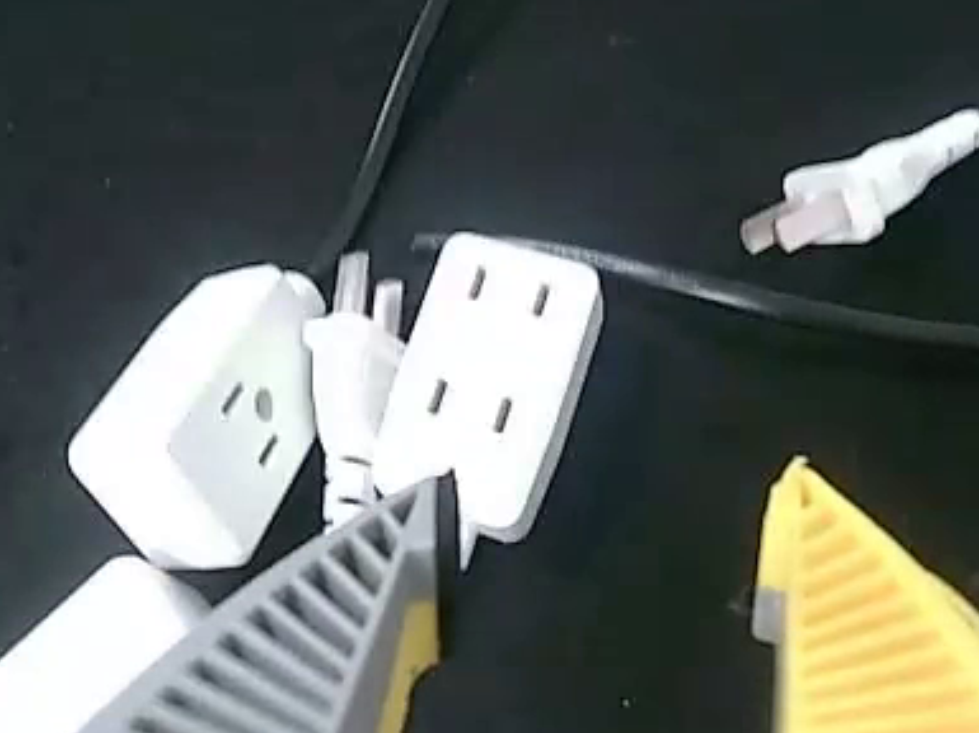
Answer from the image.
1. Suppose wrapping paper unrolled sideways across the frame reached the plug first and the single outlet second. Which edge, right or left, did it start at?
right
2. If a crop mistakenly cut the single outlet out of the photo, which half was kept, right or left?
right
